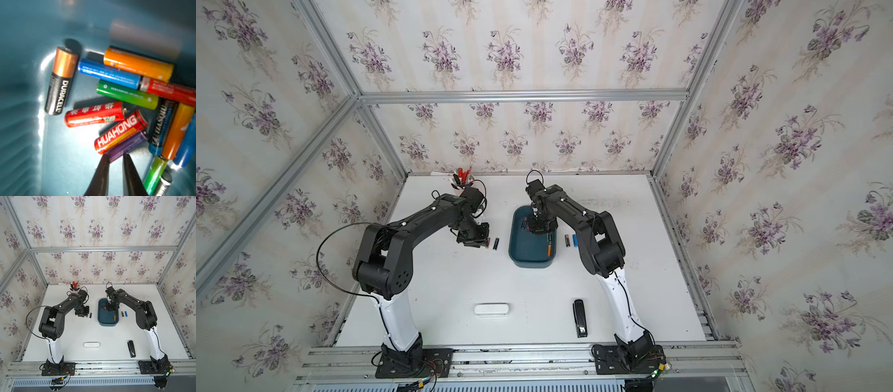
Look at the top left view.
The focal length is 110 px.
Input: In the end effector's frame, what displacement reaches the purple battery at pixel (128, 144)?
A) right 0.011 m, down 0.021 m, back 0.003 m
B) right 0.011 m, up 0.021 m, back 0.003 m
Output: B) right 0.011 m, up 0.021 m, back 0.003 m
